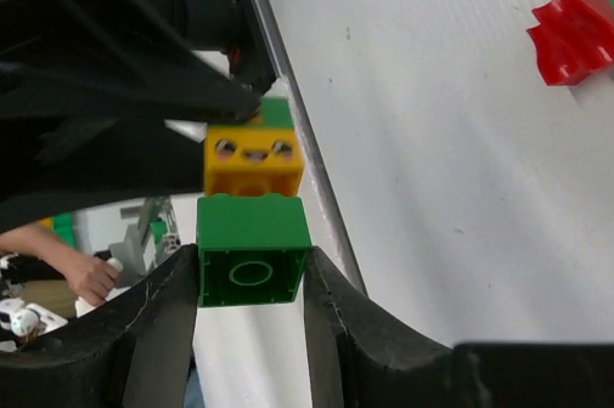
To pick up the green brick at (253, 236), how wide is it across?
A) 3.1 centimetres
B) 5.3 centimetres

A)

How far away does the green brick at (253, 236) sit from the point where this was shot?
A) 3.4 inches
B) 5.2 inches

B)

